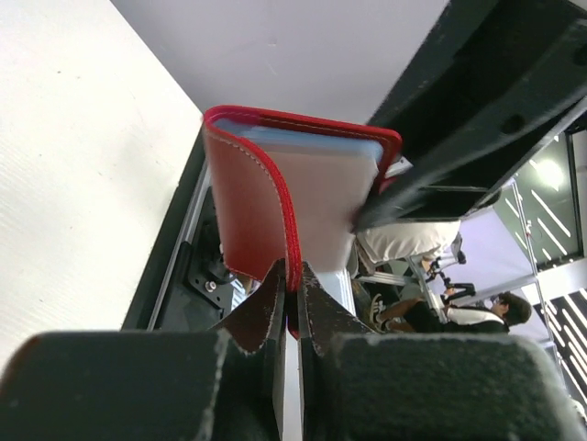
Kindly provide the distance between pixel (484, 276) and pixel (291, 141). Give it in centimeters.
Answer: around 402.9cm
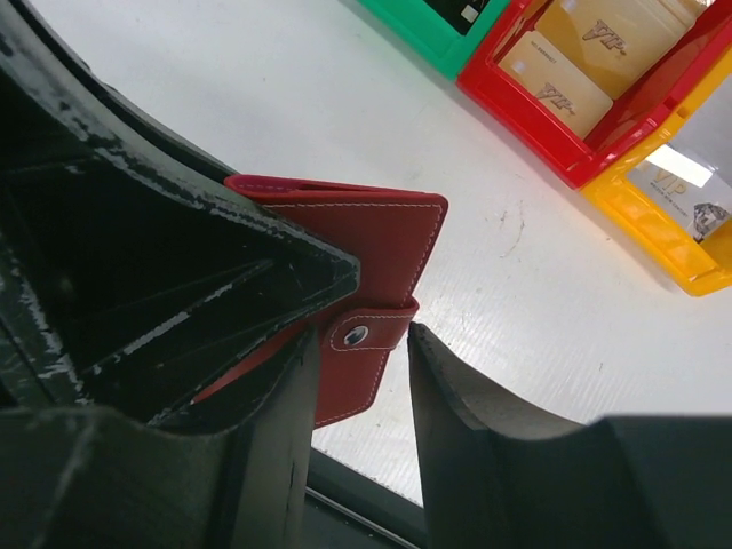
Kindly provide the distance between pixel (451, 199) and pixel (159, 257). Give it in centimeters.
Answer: around 28.6cm
